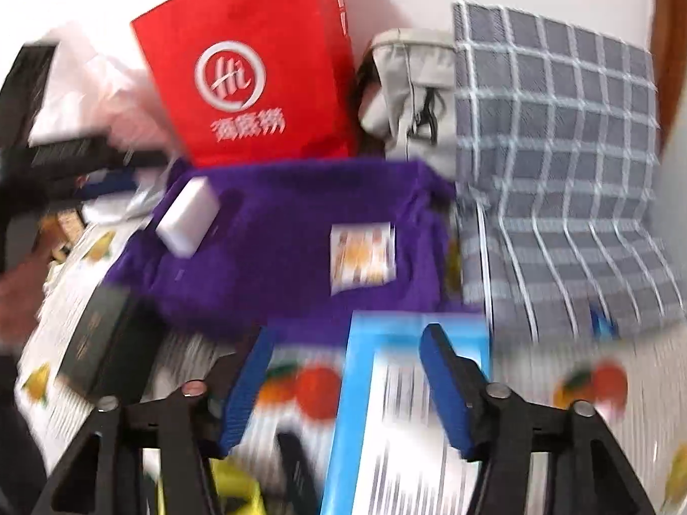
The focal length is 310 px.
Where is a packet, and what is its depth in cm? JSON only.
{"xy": [363, 255], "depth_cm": 28.5}
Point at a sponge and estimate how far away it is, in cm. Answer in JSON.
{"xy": [187, 215], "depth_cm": 31.1}
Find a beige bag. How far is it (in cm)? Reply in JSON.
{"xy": [416, 84], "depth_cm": 28.0}
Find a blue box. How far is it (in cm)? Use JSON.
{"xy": [411, 436], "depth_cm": 14.0}
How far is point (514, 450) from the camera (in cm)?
5.0
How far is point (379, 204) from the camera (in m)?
0.324
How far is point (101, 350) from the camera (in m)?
0.192
